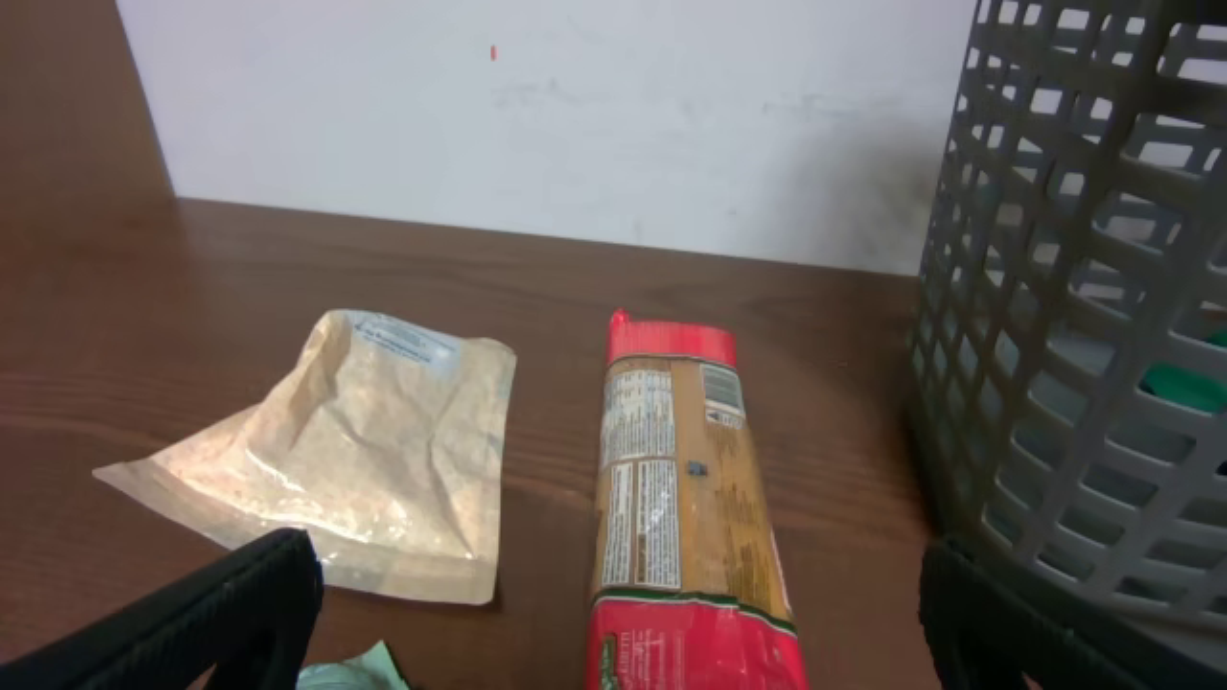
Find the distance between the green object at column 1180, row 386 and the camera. 19.5 centimetres
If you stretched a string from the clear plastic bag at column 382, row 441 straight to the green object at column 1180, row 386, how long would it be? 32.6 centimetres
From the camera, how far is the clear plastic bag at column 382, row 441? 31.9 centimetres
